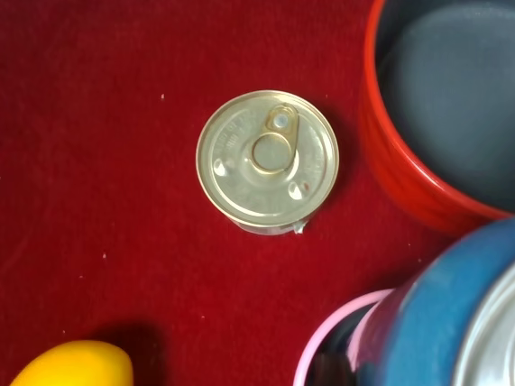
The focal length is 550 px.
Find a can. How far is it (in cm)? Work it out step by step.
Position in the image: (268, 159)
Edge pixels: (209, 118), (324, 200)
Size in the image = sqrt((324 - 209)^2 + (200 - 118)^2) = 141 px
Actual size: about 6.7 cm
Distance = focal length * actual size / size in the image = 550 * 6.7 / 141 = 26.1 cm
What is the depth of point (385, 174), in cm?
26.0
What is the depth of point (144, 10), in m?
0.311
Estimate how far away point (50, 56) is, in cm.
30.4
